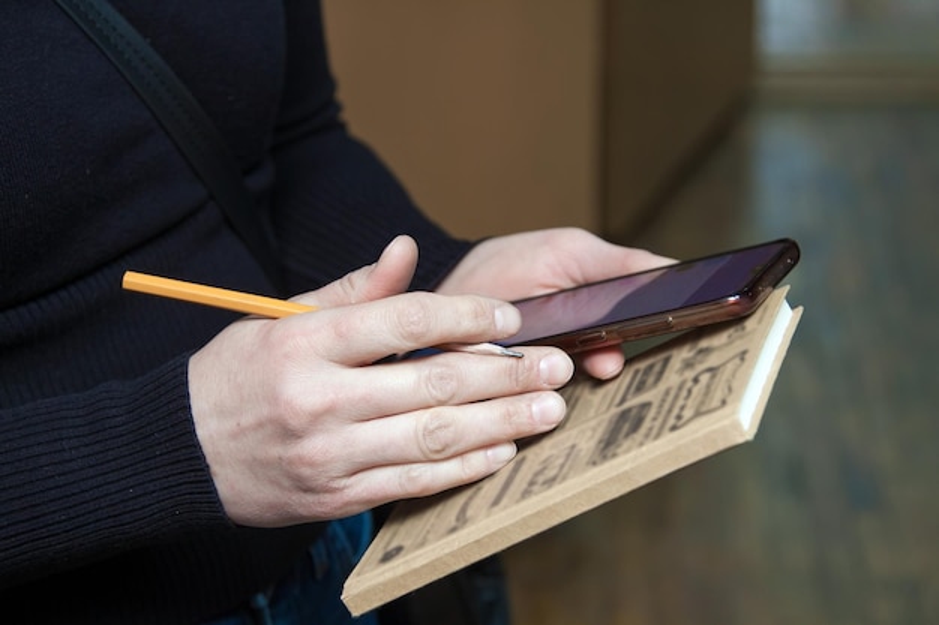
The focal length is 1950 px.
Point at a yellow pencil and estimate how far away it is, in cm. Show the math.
Location: (257, 305)
Opposite edges: (122, 281), (521, 355)
Span in the image = sqrt((521 - 122)^2 + (355 - 281)^2) = 406 px
Real span: about 16.6 cm
Depth = focal length * real span / span in the image = 1950 * 16.6 / 406 = 79.7 cm
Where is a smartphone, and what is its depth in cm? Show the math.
Location: (656, 299)
Opposite edges: (500, 340), (794, 266)
Span in the image = sqrt((794 - 500)^2 + (340 - 266)^2) = 303 px
Real span: about 12.8 cm
Depth = focal length * real span / span in the image = 1950 * 12.8 / 303 = 82.4 cm
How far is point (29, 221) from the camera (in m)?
0.834
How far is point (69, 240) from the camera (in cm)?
86.1
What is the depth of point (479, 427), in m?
0.773
